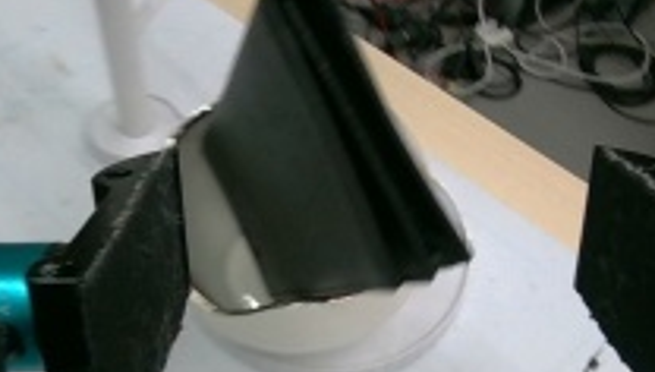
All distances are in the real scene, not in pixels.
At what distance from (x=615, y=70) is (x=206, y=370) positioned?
145.1 cm

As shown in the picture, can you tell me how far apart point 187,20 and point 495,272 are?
301mm

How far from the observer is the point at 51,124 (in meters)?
0.45

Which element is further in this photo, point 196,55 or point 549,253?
point 196,55

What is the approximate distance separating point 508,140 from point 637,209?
0.42 meters

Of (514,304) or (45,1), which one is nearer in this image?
(514,304)

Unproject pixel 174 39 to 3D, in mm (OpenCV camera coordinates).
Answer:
(-113, -108, 516)

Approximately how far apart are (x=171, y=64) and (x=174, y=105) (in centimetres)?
4.2

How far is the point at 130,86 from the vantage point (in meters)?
0.41

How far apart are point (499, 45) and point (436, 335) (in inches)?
52.02

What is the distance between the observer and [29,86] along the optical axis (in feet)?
1.55

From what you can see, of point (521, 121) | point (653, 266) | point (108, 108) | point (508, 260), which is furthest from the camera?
point (521, 121)

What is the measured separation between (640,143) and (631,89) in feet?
0.52

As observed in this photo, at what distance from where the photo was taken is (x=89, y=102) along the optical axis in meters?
0.47

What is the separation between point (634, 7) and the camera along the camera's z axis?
5.381 ft

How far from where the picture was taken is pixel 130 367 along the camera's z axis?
82 millimetres

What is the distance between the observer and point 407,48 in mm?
1553

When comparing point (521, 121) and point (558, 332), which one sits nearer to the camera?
point (558, 332)

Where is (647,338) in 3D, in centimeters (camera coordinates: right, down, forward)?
(4.4, 2.1, 9.2)

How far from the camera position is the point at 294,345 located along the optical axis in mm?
312

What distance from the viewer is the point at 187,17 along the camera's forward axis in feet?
1.76

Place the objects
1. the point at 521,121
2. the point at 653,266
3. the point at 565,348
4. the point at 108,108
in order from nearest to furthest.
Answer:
the point at 653,266 < the point at 565,348 < the point at 108,108 < the point at 521,121

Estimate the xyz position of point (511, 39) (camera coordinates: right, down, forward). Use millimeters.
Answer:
(423, -333, 1594)
